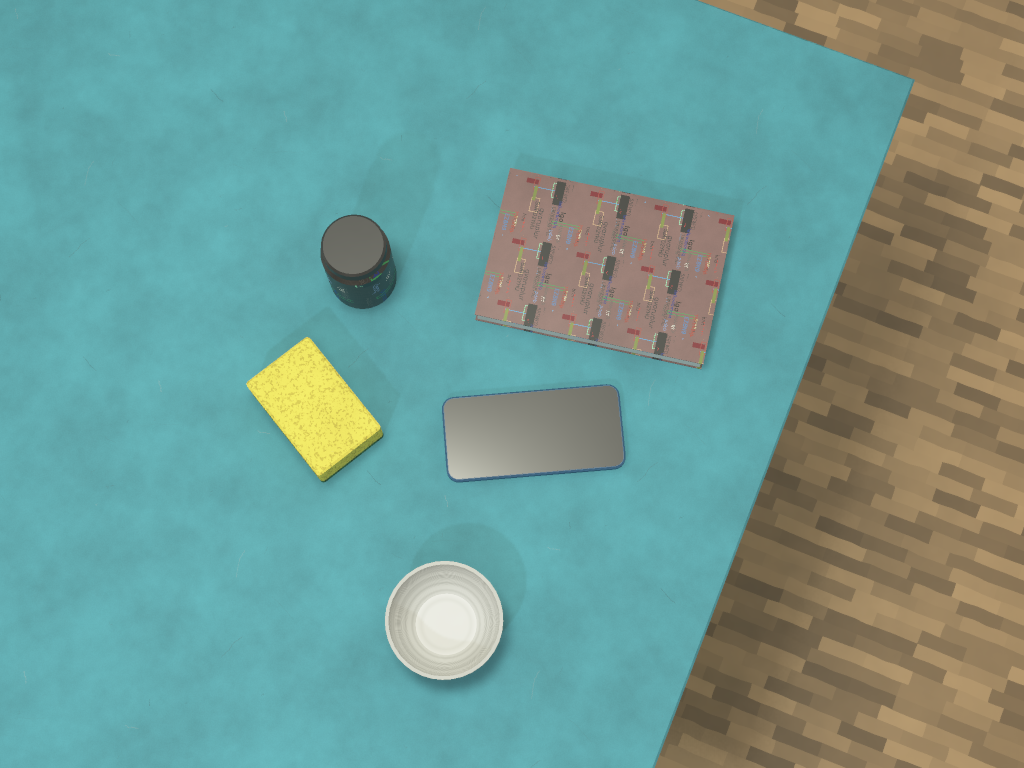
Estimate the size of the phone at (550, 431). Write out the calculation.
Physical size ≈ 16.0 cm
Opposite edges: (444, 440), (622, 425)
Size in the image = sqrt((622 - 444)^2 + (440 - 425)^2) = 179 px
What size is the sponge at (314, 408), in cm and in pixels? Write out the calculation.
Physical size ≈ 11.1 cm
Opposite edges: (277, 360), (354, 458)
Size in the image = sqrt((354 - 277)^2 + (458 - 360)^2) = 125 px
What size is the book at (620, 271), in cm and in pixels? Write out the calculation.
Physical size ≈ 20.8 cm
Opposite edges: (492, 244), (717, 292)
Size in the image = sqrt((717 - 492)^2 + (292 - 244)^2) = 230 px
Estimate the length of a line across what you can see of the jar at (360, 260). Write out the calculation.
Physical size ≈ 5.9 cm
Opposite edges: (325, 271), (391, 252)
Size in the image = sqrt((391 - 325)^2 + (271 - 252)^2) = 69 px
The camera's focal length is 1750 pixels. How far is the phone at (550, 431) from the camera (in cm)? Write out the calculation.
Distance from the camera = focal length * physical size / size in the image = 1750 * 16.0 / 179 = 156.4 cm
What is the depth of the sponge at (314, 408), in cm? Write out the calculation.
Distance from the camera = focal length * physical size / size in the image = 1750 * 11.1 / 125 = 155.4 cm
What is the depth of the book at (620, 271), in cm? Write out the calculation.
Distance from the camera = focal length * physical size / size in the image = 1750 * 20.8 / 230 = 158.3 cm
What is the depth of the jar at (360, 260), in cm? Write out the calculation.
Distance from the camera = focal length * physical size / size in the image = 1750 * 5.9 / 69 = 149.6 cm
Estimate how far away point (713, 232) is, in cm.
158.9
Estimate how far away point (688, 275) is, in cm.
158.0
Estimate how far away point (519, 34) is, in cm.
165.7
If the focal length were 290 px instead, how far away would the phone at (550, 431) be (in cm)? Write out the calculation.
Distance from the camera = focal length * physical size / size in the image = 290 * 16.0 / 179 = 25.9 cm
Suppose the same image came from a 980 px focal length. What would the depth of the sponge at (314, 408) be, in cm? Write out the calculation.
Distance from the camera = focal length * physical size / size in the image = 980 * 11.1 / 125 = 87.0 cm
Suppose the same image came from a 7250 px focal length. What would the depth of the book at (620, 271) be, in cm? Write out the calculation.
Distance from the camera = focal length * physical size / size in the image = 7250 * 20.8 / 230 = 655.7 cm
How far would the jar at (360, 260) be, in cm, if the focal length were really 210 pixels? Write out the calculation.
Distance from the camera = focal length * physical size / size in the image = 210 * 5.9 / 69 = 18.0 cm
